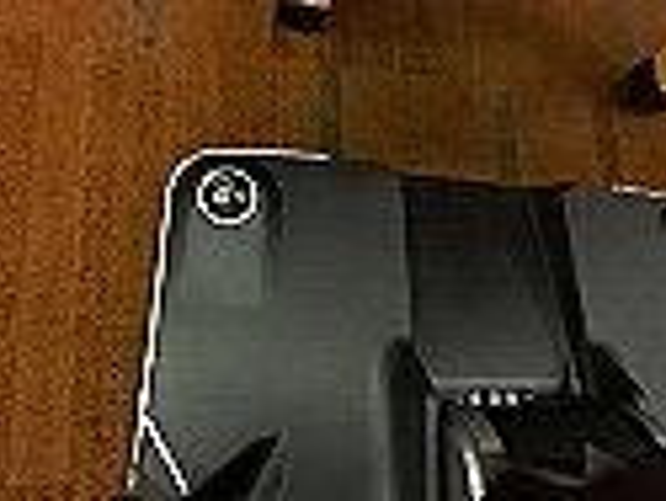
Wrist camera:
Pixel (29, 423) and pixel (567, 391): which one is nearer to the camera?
Pixel (567, 391)
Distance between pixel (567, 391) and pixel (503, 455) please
19.6 cm
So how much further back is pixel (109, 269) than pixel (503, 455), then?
35.9 cm
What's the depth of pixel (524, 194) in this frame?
56.4 cm
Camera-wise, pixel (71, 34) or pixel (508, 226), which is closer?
Pixel (508, 226)
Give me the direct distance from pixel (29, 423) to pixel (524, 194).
67.8 cm
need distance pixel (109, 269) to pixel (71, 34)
36.6 cm
